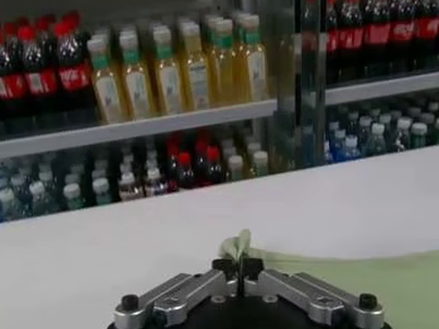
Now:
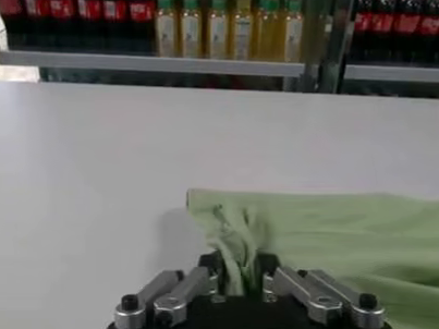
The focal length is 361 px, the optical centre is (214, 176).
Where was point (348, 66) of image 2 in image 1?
[326, 93]
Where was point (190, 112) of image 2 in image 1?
[162, 258]
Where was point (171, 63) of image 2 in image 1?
[122, 130]
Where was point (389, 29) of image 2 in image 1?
[360, 44]
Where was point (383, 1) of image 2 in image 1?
[349, 15]
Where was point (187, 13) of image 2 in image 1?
[130, 69]
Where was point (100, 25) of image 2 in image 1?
[27, 103]
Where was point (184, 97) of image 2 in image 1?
[148, 221]
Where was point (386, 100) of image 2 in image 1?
[424, 157]
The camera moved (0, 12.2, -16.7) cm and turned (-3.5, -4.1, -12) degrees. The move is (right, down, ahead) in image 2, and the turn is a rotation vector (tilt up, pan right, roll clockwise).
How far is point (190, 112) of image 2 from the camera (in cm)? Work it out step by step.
Match in image 1: (162, 258)
Lens distortion: small
With the camera's turn undone = (162, 258) rotated by (3.5, 4.1, 12) degrees = (175, 225)
Disparity in y = 225 - 112 = 113 px
Pixels from centre = 225 - 176 = 49 px
Depth = (focal length · move down - pixels from centre · move ahead) / disparity = (361 · 12.2 - 49 · (-16.7)) / 113 = (4404.2 - (-818.3)) / 113 = 5222.5 / 113 = 46.2 cm
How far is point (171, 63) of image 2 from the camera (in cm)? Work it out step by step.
Match in image 1: (122, 130)
Lens distortion: small
With the camera's turn undone = (122, 130) rotated by (3.5, 4.1, 12) degrees = (162, 93)
Disparity in y = 93 - 63 = 30 px
Pixels from centre = 93 - 176 = -83 px
Depth = (focal length · move down - pixels from centre · move ahead) / disparity = (361 · 12.2 - (-83) · (-16.7)) / 30 = (4404.2 - 1386.1) / 30 = 3018.1 / 30 = 100.6 cm
